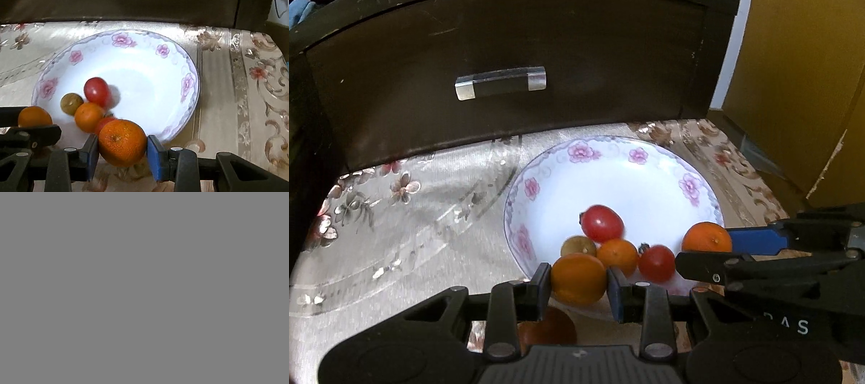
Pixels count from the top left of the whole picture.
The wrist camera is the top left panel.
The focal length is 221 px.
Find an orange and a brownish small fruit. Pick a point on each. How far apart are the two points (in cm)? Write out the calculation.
Orange: at (34, 117), depth ≈ 17.9 cm
Brownish small fruit: at (71, 103), depth ≈ 22.4 cm
Gap in the image plane ≈ 2.5 cm
Depth gap = 22.4 - 17.9 = 4.5 cm
Total distance = √(gap in the image plane² + depth gap²) = √(2.5² + 4.5²) = 5.1 cm
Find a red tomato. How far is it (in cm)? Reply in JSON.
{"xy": [96, 91], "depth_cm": 22.5}
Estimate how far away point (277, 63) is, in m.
0.245
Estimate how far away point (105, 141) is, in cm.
13.0
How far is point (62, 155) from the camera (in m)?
0.088
